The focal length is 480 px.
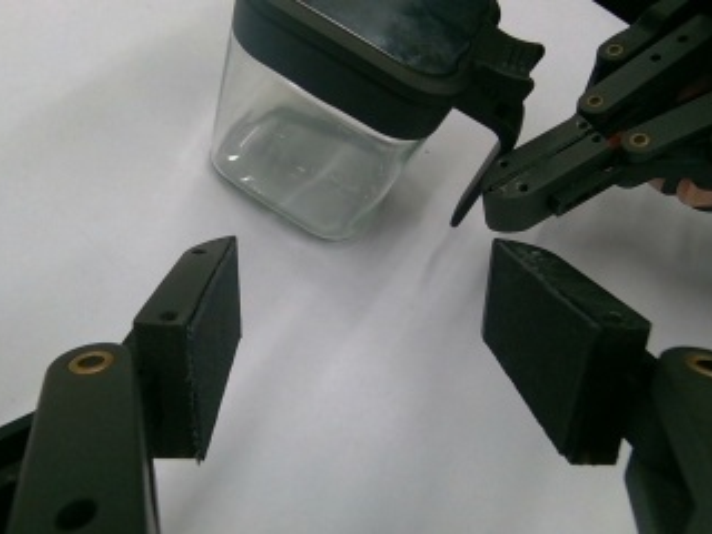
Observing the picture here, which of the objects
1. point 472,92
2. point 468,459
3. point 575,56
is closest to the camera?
point 472,92

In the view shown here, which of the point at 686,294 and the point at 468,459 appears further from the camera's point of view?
the point at 686,294

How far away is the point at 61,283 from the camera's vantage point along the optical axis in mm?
154

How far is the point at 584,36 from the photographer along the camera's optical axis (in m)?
0.371

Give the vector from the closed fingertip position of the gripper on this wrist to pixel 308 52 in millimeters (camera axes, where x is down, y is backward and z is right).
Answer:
(-61, -20, -14)

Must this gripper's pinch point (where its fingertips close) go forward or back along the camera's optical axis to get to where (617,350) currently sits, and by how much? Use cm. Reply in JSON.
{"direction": "back", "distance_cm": 3.7}

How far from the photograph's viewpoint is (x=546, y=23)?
1.184 ft

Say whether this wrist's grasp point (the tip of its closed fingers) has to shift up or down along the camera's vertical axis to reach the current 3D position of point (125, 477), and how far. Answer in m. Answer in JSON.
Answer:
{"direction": "down", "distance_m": 0.020}

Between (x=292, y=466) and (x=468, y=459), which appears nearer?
(x=292, y=466)

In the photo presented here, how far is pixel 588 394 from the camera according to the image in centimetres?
7.8

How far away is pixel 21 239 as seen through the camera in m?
0.155

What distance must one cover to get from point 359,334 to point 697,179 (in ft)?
0.400

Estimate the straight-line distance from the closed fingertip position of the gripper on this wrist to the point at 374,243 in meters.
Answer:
0.099

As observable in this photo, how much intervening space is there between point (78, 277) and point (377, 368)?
111 millimetres

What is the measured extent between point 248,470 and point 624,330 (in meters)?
0.118

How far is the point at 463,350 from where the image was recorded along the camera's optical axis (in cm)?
20.1

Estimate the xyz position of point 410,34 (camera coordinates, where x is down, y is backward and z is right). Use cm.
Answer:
(-6.6, -13.8, 1.5)

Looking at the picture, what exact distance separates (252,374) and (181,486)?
0.133ft

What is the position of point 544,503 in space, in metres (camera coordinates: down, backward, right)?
(0.087, -0.182, 0.068)

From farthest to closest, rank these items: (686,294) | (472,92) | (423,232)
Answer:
(686,294), (423,232), (472,92)

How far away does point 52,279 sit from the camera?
153mm

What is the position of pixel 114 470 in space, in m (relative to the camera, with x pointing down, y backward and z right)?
(0.021, -0.048, -0.025)

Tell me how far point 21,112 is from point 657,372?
217 millimetres

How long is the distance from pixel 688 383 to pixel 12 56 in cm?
24.4

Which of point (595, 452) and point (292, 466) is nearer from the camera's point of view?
point (595, 452)

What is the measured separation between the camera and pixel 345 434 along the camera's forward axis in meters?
0.166

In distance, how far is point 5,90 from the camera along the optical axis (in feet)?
0.588
